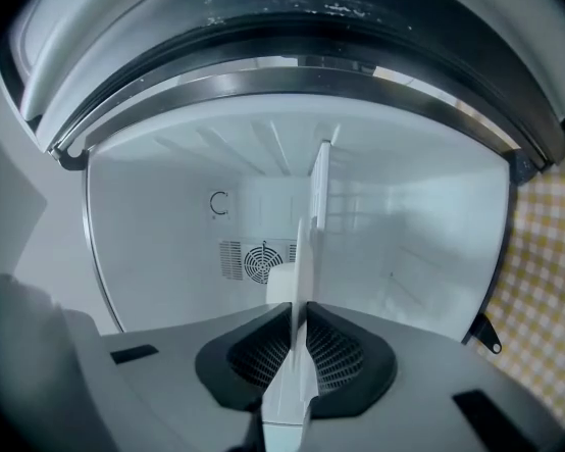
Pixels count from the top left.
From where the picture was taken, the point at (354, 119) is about 3 inches away.
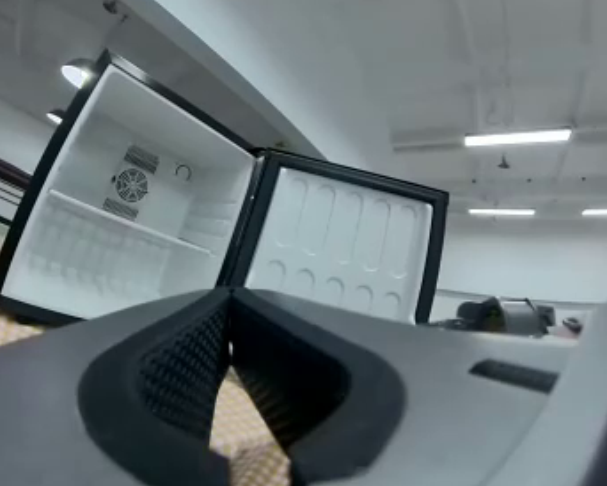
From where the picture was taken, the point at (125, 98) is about 15 inches away.
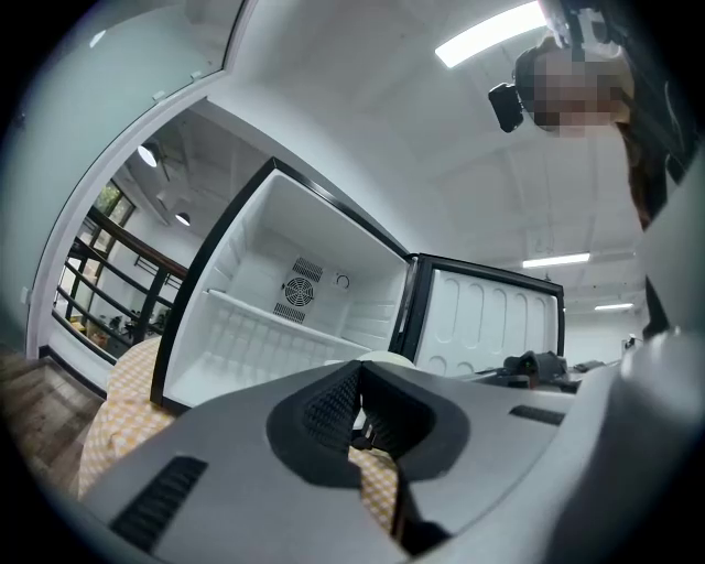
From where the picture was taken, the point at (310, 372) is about 3 inches away.
